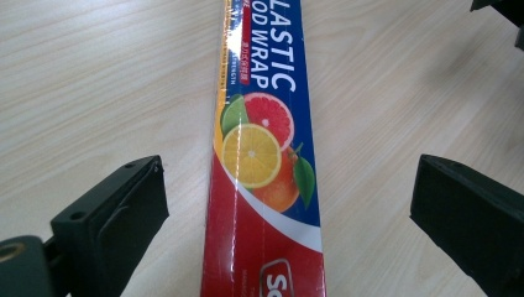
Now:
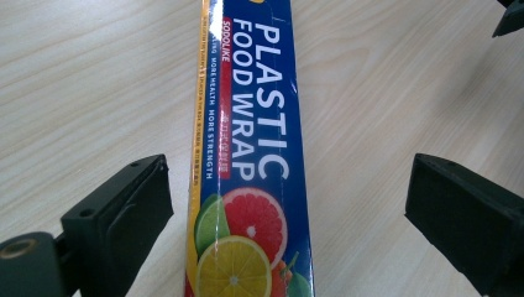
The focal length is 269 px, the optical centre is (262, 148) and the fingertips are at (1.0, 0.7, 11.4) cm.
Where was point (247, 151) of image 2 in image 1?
[263, 68]
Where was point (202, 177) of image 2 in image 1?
[227, 82]
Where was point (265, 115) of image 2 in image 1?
[277, 47]
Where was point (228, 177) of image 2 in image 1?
[247, 83]
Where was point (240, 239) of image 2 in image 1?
[256, 126]
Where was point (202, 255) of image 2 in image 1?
[227, 134]
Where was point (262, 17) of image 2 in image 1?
out of view
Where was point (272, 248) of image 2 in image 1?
[282, 136]
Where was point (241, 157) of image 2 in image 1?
[258, 72]
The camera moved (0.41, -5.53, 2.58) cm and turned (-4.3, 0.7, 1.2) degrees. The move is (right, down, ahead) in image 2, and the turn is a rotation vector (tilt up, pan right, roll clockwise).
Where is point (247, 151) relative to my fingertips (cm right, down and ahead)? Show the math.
In image 1: (263, 68)
Lens distortion: small
Corrected for the turn = (263, 68) rotated by (4.3, -0.7, -1.2) degrees = (258, 46)
Shift in y = 46 - 151 = -105 px
Pixels from centre = 46 - 148 = -102 px
Depth = (focal length * move down - pixels from centre * move ahead) / shift = (269 * (-5.53) - (-102) * 2.58) / (-105) = (-1487.57 - (-263.16)) / (-105) = -1224.41 / (-105) = 11.7 cm
Right of the camera = (x - centre x) * depth / focal length = (247 - 262) * 11.7 / 269 = -0.7 cm
Down from the camera = (y - centre y) * depth / focal length = (151 - 148) * 11.7 / 269 = 0.1 cm
From the fingertips = (right, down, depth) - fingertips = (-0.7, 0.1, 11.7) - (1.0, 0.7, 11.4) = (-1.7, -0.6, 0.3) cm
Would closing now pinch that exact spot? maybe
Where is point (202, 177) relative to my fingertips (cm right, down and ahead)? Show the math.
In image 1: (227, 82)
Lens distortion: small
Corrected for the turn = (227, 82) rotated by (4.3, -0.7, -1.2) degrees = (221, 61)
Shift in y = 61 - 177 = -116 px
Pixels from centre = 61 - 148 = -87 px
Depth = (focal length * move down - pixels from centre * move ahead) / shift = (269 * (-5.53) - (-87) * 2.58) / (-116) = (-1487.57 - (-224.46)) / (-116) = -1263.11 / (-116) = 10.9 cm
Right of the camera = (x - centre x) * depth / focal length = (202 - 262) * 10.9 / 269 = -2.4 cm
Down from the camera = (y - centre y) * depth / focal length = (177 - 148) * 10.9 / 269 = 1.2 cm
From the fingertips = (right, down, depth) - fingertips = (-2.4, 1.2, 10.9) - (1.0, 0.7, 11.4) = (-3.4, 0.5, -0.5) cm
Would closing now pinch that exact spot? maybe
